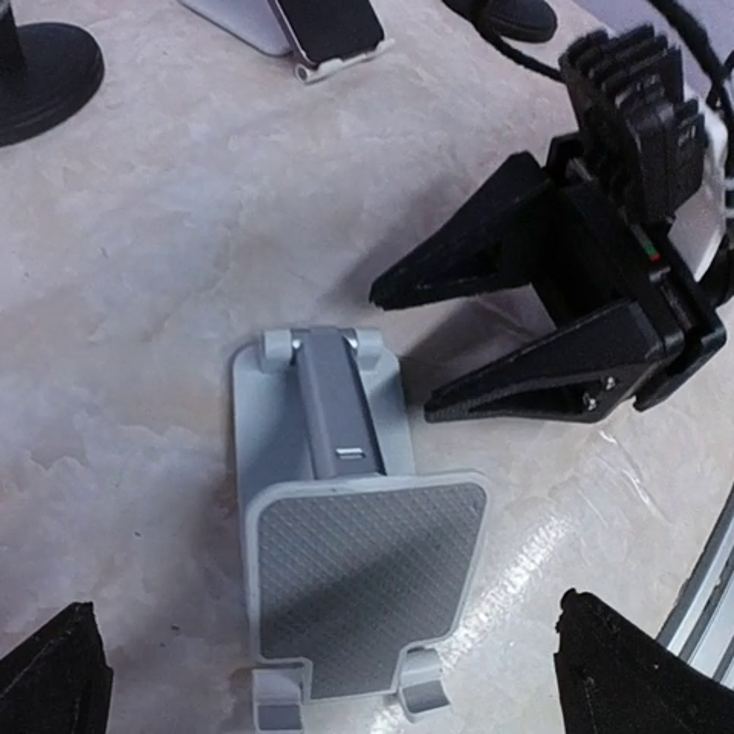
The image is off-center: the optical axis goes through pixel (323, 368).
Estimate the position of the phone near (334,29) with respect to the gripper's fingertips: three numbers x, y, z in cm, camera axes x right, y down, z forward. (0.5, -25.2, 18.5)
